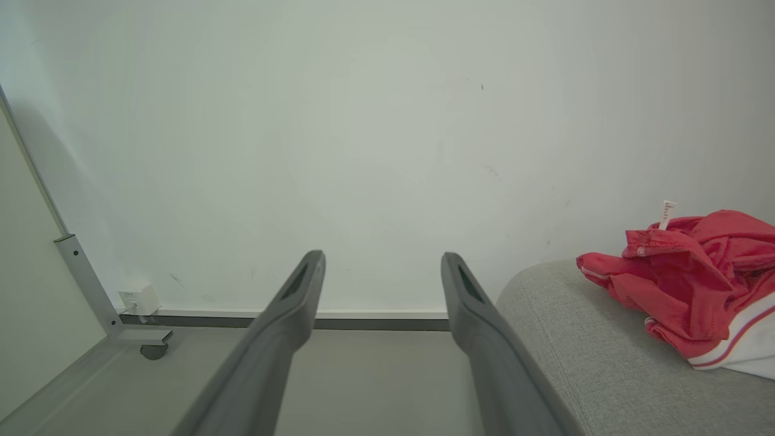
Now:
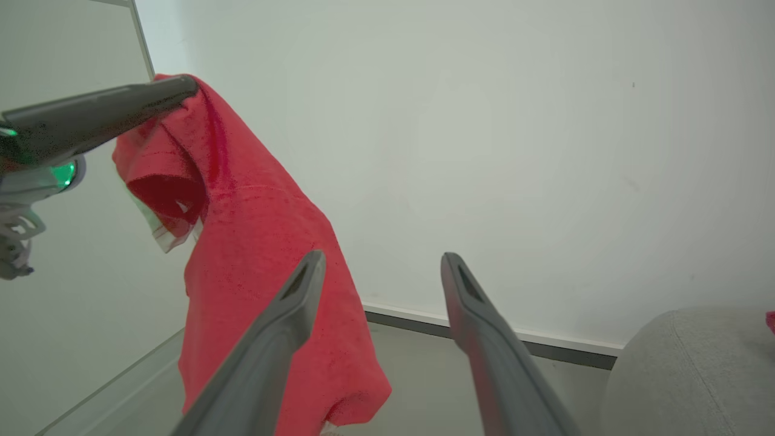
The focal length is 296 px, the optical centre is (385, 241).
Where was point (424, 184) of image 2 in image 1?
[318, 183]
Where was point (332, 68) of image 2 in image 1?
[209, 70]
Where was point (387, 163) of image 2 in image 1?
[279, 165]
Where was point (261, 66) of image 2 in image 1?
[129, 68]
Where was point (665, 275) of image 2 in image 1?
[528, 243]
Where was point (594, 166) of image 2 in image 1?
[461, 157]
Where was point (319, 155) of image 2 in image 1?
[207, 161]
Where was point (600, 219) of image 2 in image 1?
[472, 202]
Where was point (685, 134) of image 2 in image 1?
[525, 125]
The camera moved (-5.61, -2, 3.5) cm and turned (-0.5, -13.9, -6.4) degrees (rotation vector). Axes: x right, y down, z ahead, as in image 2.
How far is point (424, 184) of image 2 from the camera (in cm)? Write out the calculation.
Same point in image 1: (318, 183)
Lens distortion: small
With the camera's turn undone = (318, 183) rotated by (0.5, 13.9, 6.4) degrees = (398, 179)
Parallax in x = 398 - 424 = -26 px
Pixels from centre = 398 - 385 = 13 px
Depth = (focal length * move right - pixels from centre * move ahead) / parallax = (296 * (-5.61) - 13 * 3.5) / (-26) = (-1660.56 - 45.5) / (-26) = -1706.06 / (-26) = 65.6 cm
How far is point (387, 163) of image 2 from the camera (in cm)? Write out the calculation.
Same point in image 1: (279, 165)
Lens distortion: small
With the camera's turn undone = (279, 165) rotated by (0.5, 13.9, 6.4) degrees = (363, 159)
Parallax in x = 363 - 387 = -24 px
Pixels from centre = 363 - 385 = -22 px
Depth = (focal length * move right - pixels from centre * move ahead) / parallax = (296 * (-5.61) - (-22) * 3.5) / (-24) = (-1660.56 - (-77)) / (-24) = -1583.56 / (-24) = 66.0 cm
